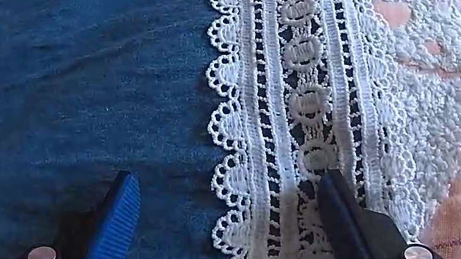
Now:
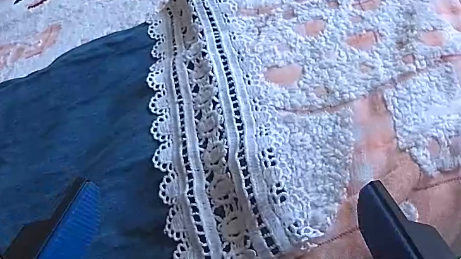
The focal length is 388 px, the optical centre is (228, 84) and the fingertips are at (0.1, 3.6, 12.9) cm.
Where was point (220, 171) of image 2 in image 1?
[318, 133]
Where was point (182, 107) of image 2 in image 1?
[260, 13]
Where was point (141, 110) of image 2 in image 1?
[194, 1]
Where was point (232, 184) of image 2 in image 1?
[337, 161]
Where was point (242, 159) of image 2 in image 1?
[356, 130]
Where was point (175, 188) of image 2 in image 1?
[238, 126]
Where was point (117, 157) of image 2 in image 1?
[147, 57]
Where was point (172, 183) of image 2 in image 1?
[233, 116]
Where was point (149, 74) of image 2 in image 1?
out of view
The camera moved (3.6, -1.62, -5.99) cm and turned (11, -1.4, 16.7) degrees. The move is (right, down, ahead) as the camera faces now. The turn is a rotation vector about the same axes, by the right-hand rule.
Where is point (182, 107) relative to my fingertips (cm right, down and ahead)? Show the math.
Match in image 1: (260, 13)
Lens distortion: small
Without the rotation = (260, 13) rotated by (-11, 1.4, -16.7) degrees = (258, 80)
Parallax in x = 258 − 182 = 76 px
Pixels from centre = 258 − 228 = 30 px
Depth = (focal length × move right − pixels from centre × move ahead) ÷ parallax = (388 × 3.6 − 30 × (-5.99)) ÷ 76 = (1396.8 − (-179.7)) ÷ 76 = 1576.5 ÷ 76 = 20.7 cm
Right of the camera = (x − centre x) × depth ÷ focal length = (182 − 228) × 20.7 ÷ 388 = -2.5 cm
Down from the camera = (y − centre y) × depth ÷ focal length = (107 − 84) × 20.7 ÷ 388 = 1.2 cm
From the fingertips = (right, down, depth) − fingertips = (-2.5, 1.2, 20.7) − (0.1, 3.6, 12.9) = (-2.6, -2.4, 7.8) cm
Between the fingers? no
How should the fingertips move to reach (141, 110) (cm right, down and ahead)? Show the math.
Match in image 1: (194, 1)
Lens distortion: small
Without the rotation = (194, 1) rotated by (-11, 1.4, -16.7) degrees = (193, 87)
Parallax in x = 193 − 141 = 52 px
Pixels from centre = 193 − 228 = -35 px
Depth = (focal length × move right − pixels from centre × move ahead) ÷ parallax = (388 × 3.6 − (-35) × (-5.99)) ÷ 52 = (1396.8 − 209.65) ÷ 52 = 1187.15 ÷ 52 = 22.8 cm
Right of the camera ≈ -5.3 cm
Down from the camera ≈ 1.6 cm
From the fingertips = (right, down, depth) − fingertips = (-5.3, 1.6, 22.8) − (0.1, 3.6, 12.9) = (-5.4, -2.0, 9.9) cm
Between the fingers? no
